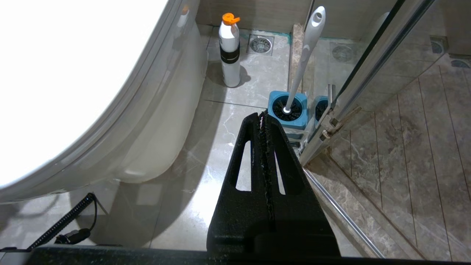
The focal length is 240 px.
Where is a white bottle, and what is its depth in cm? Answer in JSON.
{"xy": [230, 55], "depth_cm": 68.2}
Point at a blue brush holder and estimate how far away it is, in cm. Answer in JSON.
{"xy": [288, 112], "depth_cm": 60.8}
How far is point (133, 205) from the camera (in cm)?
68.1
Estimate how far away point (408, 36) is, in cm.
24.6
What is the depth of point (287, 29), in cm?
90.8
